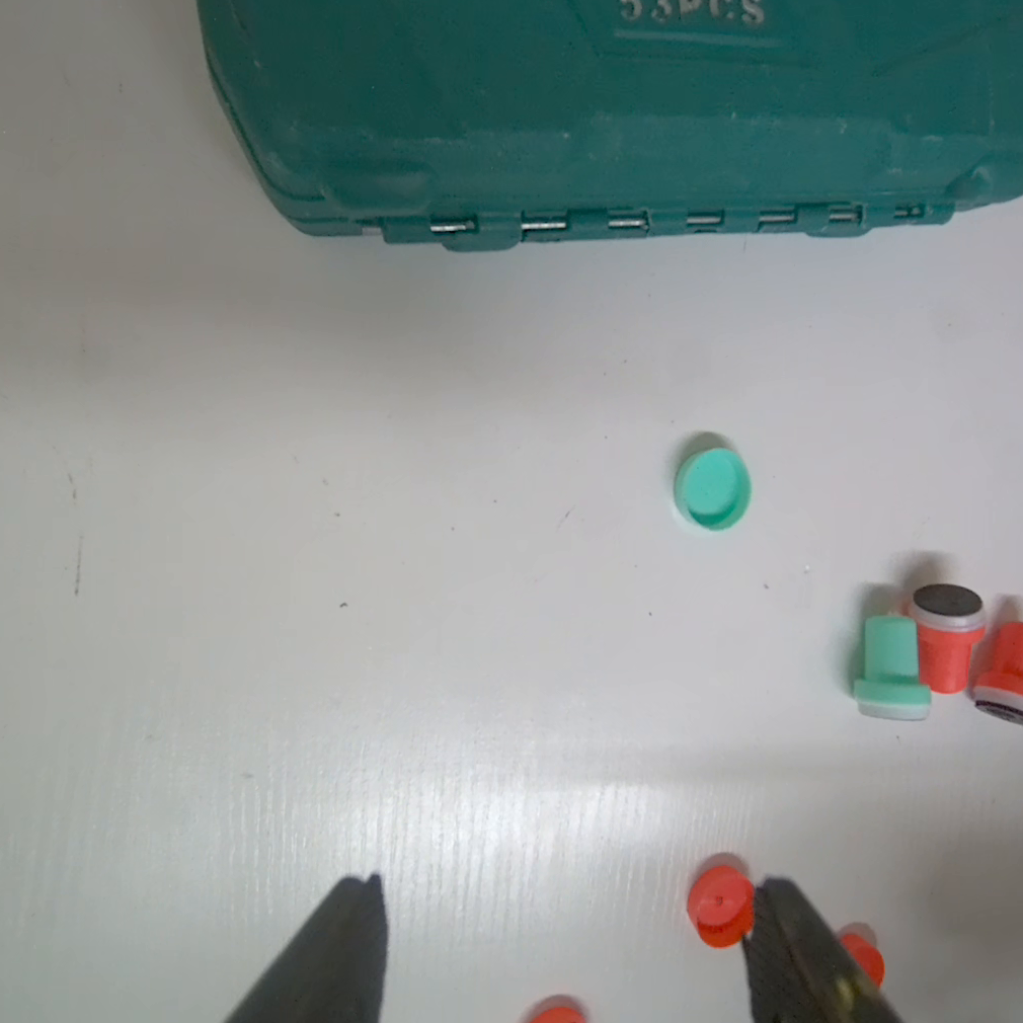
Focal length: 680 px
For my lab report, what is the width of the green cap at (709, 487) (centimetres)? I'd put it at 2.8 centimetres.
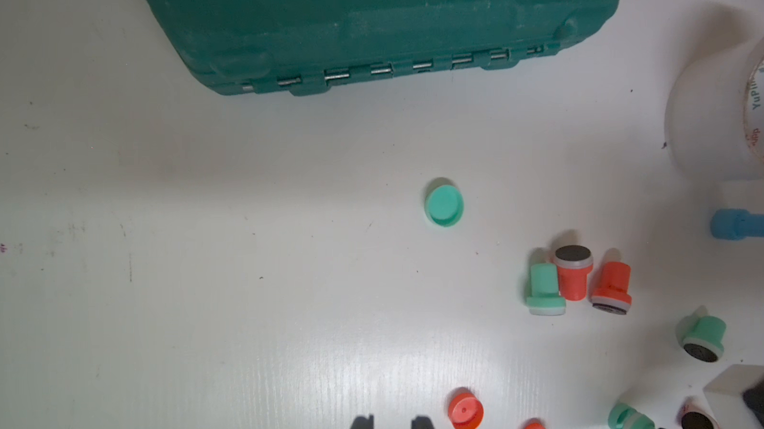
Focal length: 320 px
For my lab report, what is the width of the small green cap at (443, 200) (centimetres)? I'd put it at 2.7 centimetres.
